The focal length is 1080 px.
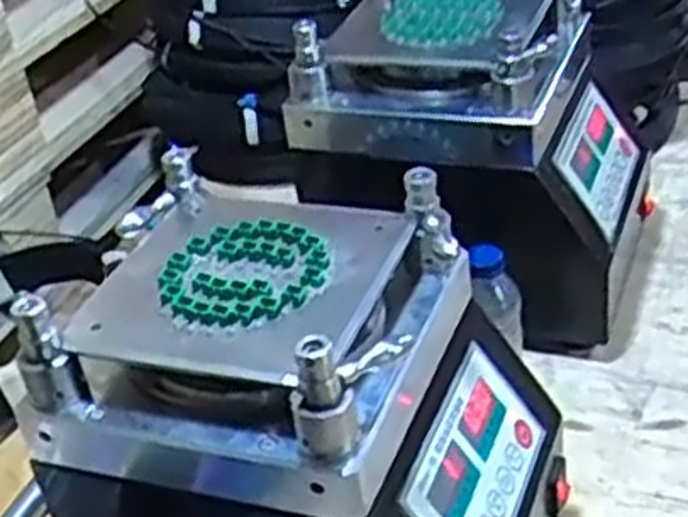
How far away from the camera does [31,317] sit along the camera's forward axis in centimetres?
61.0

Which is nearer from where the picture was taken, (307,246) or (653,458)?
(307,246)

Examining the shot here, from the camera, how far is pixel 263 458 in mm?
582

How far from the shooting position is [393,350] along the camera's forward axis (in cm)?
58.1

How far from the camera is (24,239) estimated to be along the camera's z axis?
47.31 inches

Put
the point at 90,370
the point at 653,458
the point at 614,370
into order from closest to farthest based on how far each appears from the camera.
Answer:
the point at 90,370
the point at 653,458
the point at 614,370

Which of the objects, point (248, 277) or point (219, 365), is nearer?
point (219, 365)

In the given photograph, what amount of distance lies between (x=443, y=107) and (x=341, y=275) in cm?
29.6

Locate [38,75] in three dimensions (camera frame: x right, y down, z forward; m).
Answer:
(-0.376, -0.225, 1.348)

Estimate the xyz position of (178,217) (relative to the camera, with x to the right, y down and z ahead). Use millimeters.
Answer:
(-113, -28, 743)

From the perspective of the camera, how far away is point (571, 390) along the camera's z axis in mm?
952

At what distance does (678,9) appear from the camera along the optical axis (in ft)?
3.868

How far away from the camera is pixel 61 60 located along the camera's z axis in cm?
131.9

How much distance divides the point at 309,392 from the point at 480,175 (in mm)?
381

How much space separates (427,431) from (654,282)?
0.482m

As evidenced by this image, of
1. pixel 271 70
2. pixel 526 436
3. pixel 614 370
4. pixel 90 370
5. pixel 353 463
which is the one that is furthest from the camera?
pixel 271 70

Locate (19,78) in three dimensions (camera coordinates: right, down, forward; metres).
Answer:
(-0.359, -0.198, 1.213)

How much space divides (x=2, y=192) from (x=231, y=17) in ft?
1.051

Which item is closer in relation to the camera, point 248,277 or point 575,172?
point 248,277

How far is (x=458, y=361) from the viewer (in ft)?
2.333

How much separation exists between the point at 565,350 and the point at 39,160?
0.638 meters

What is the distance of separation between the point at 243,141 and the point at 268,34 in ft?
0.404

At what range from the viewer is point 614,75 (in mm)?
1169
